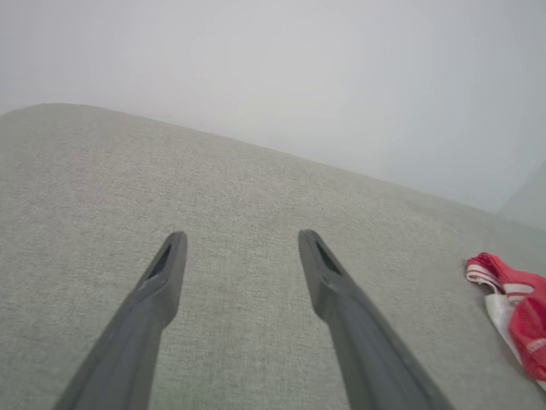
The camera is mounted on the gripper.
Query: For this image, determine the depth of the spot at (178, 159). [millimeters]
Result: 299mm.
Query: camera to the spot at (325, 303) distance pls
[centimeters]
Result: 7.7cm.
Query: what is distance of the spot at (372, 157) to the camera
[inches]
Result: 26.0in.
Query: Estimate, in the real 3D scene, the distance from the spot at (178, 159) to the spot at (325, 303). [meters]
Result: 0.263m.
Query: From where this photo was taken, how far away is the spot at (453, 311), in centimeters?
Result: 22.9cm.
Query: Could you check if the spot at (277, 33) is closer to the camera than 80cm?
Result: Yep.
